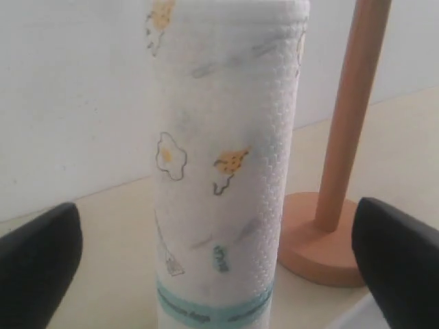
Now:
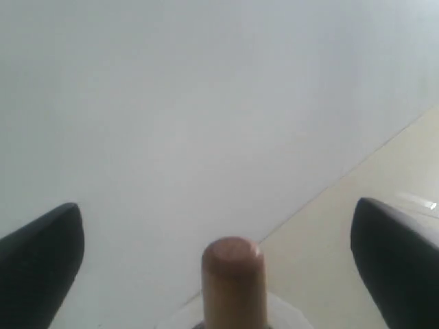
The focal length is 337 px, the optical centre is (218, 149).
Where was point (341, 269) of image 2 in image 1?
[413, 138]
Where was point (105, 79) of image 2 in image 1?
out of view
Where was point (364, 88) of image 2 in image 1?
out of view
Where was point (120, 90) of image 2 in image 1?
out of view
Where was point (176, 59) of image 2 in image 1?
out of view
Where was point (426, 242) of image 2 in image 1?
on the gripper
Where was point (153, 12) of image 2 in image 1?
out of view
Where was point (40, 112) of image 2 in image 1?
out of view
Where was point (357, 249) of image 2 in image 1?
on the gripper
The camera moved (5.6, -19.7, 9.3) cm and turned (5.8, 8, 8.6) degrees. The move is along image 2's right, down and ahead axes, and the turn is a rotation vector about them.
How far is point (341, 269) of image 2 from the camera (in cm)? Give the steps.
In image 1: (413, 138)
Lens distortion: small
Corrected for the turn = (413, 138) rotated by (-5.8, -8, -8.6) degrees = (353, 148)
Disparity in y = 148 - 269 = -121 px
Pixels from centre = 148 - 149 = -1 px
Depth = (focal length × move down - pixels from centre × move ahead) / disparity = (337 × (-19.7) - (-1) × 9.3) / (-121) = (-6638.9 - (-9.3)) / (-121) = -6629.6 / (-121) = 54.8 cm
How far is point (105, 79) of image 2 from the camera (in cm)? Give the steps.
In image 1: out of view, so can't triangulate
Depth ≈ 33.9 cm
